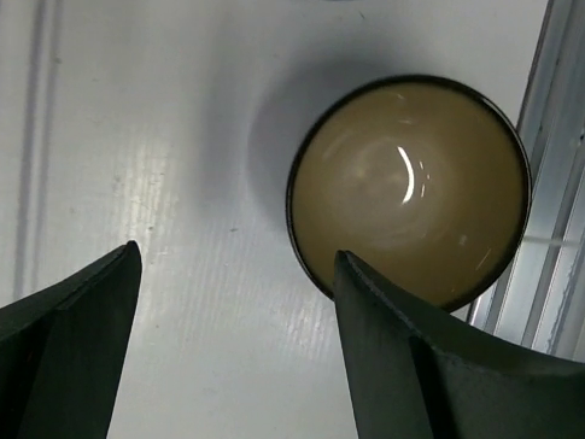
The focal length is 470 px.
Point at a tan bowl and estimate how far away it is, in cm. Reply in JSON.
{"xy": [410, 175], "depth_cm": 28.7}
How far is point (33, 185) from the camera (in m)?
0.284
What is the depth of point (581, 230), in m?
0.309
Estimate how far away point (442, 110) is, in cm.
24.0
